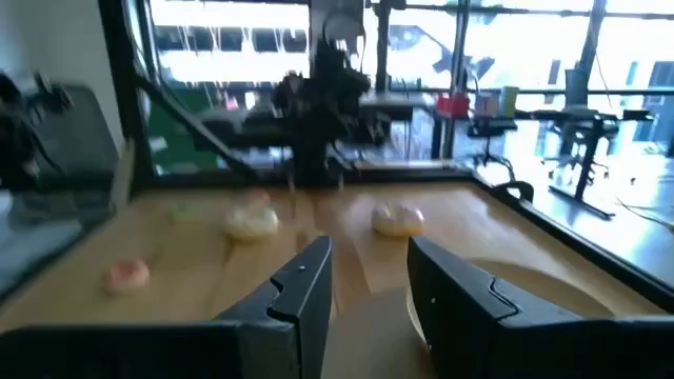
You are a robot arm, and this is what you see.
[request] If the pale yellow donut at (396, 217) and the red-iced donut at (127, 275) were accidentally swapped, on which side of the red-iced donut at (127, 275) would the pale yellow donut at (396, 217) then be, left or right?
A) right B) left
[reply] B) left
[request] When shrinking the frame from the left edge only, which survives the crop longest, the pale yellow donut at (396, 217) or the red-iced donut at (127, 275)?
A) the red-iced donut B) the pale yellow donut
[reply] B) the pale yellow donut
